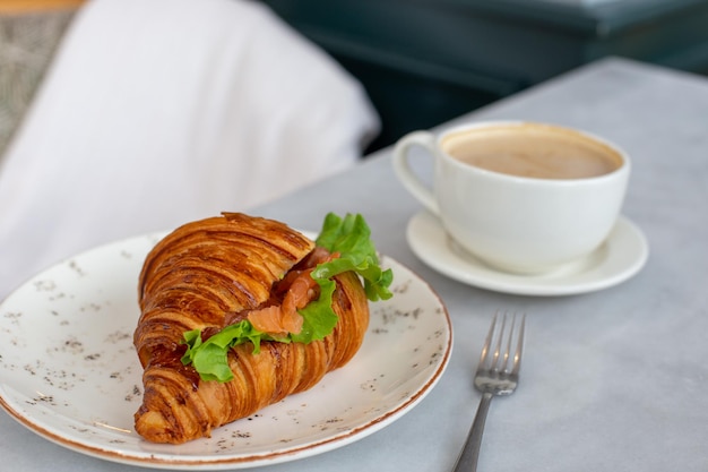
How far away does the white saucer sit from the point where this was shot?
About 841 mm.
Determine whether the coffee or the croissant sandwich is closer to the camera.
The croissant sandwich is nearer the lens.
i need the depth for the salmon slice
700 mm or so.
